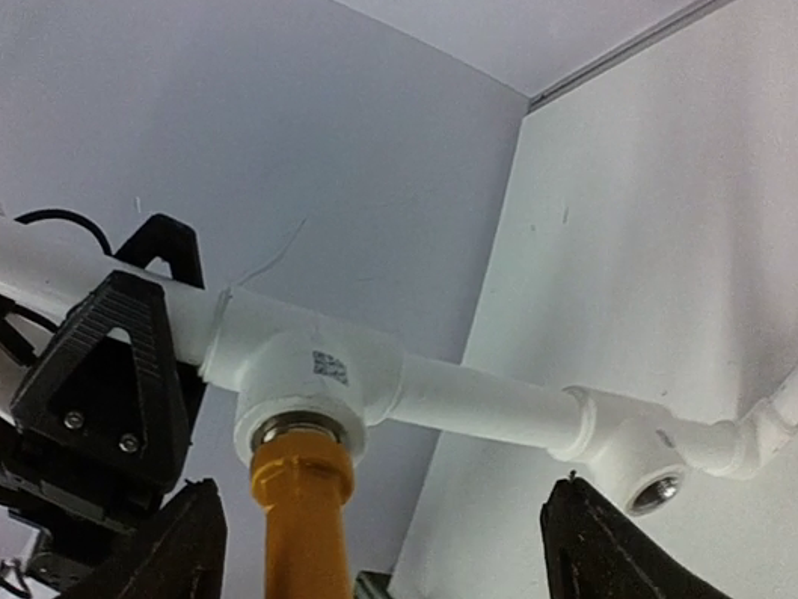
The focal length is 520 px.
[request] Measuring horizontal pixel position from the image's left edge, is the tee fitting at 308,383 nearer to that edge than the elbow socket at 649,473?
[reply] yes
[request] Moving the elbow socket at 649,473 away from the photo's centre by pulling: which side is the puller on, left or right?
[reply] right
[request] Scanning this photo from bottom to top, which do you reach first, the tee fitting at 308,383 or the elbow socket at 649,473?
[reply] the elbow socket
